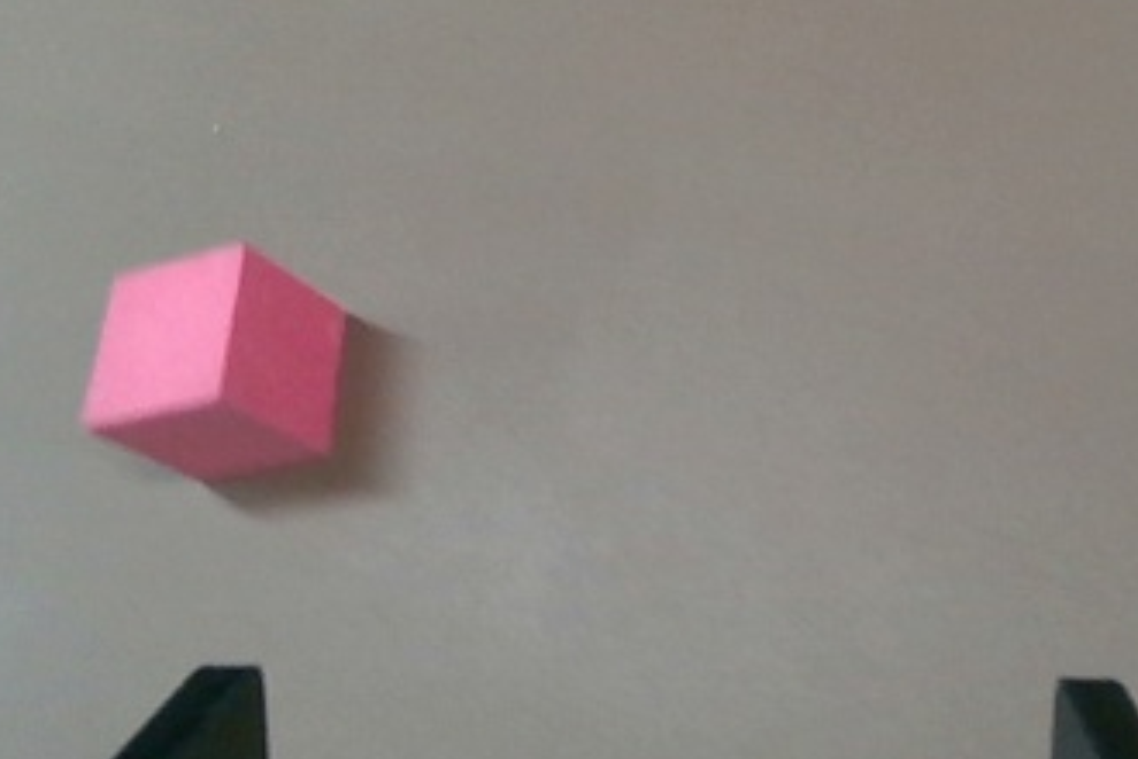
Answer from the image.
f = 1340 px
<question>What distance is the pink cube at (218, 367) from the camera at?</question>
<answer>17.2 in</answer>
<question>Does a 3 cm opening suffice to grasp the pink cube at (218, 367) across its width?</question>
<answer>no</answer>
